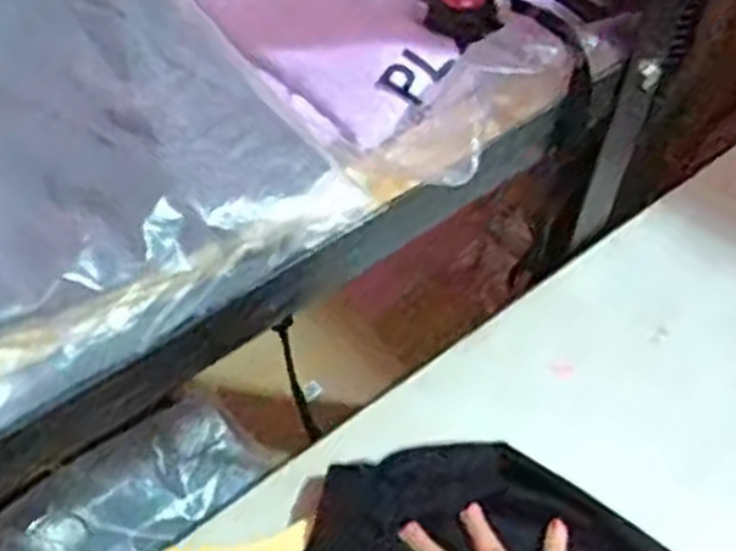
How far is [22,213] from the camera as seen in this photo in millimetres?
504

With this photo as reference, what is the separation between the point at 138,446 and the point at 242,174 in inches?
24.41

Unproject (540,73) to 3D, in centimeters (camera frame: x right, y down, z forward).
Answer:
(11.1, -13.4, 64.8)

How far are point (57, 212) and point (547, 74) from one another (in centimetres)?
33.0

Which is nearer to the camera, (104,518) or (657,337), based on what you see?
(657,337)

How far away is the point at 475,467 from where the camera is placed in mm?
693

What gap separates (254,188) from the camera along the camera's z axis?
1.772ft

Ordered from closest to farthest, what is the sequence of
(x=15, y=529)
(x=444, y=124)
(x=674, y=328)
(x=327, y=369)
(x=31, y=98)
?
(x=31, y=98) → (x=444, y=124) → (x=674, y=328) → (x=15, y=529) → (x=327, y=369)

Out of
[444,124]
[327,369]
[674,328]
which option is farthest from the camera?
[327,369]

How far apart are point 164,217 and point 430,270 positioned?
660 mm

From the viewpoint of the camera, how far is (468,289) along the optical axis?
3.778 ft

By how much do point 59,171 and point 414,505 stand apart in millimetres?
334

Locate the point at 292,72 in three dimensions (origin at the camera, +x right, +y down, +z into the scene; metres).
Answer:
(-0.055, -0.145, 0.685)

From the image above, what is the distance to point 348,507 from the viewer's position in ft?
2.236

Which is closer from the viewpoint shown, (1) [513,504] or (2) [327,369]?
(1) [513,504]

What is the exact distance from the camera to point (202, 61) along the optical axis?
58.8cm

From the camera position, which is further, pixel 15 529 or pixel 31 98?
pixel 15 529

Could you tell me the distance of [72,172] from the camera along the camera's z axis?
52.6cm

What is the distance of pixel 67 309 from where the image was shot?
502mm

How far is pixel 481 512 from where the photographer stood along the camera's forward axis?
0.684m

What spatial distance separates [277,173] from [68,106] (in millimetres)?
131

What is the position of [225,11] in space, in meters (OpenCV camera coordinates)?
(-0.111, -0.205, 0.735)

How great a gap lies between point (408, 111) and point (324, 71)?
2.75 inches
